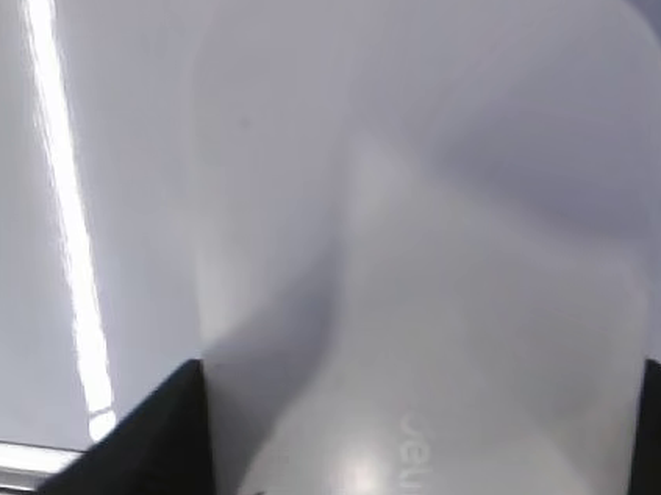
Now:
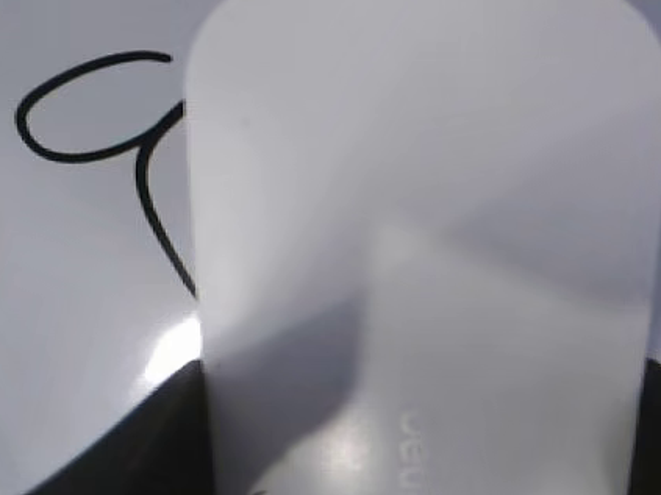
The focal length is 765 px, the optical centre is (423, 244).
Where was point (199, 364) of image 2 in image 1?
on the gripper
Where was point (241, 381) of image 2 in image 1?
moved
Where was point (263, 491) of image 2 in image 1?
moved
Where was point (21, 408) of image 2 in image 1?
out of view
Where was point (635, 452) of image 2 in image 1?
on the gripper
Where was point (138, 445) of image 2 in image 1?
on the gripper
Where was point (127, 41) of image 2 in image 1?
out of view
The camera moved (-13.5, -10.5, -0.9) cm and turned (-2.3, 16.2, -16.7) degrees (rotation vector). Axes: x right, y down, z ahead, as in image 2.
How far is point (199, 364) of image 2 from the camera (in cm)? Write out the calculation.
Same point in image 1: it moves with the camera, so can't triangulate
Depth ≈ 11.3 cm
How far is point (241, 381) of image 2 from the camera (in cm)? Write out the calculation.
Same point in image 1: it moved, so can't triangulate
Depth ≈ 10.6 cm
